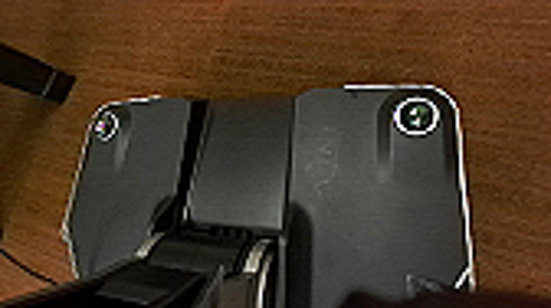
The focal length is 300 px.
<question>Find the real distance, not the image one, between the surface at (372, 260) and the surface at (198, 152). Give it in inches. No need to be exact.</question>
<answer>13</answer>
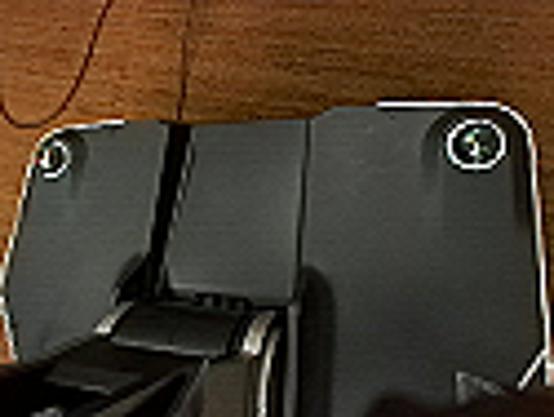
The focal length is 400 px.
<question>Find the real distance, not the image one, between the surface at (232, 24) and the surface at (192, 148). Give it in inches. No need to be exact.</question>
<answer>15</answer>
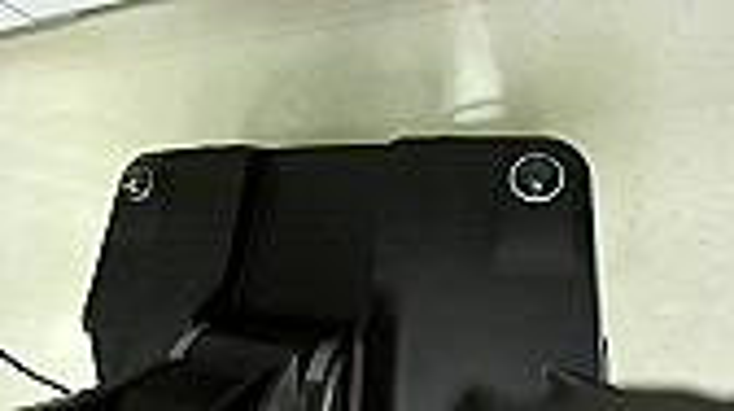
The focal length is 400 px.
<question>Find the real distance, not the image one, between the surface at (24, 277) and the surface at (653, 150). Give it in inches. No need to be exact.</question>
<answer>56</answer>
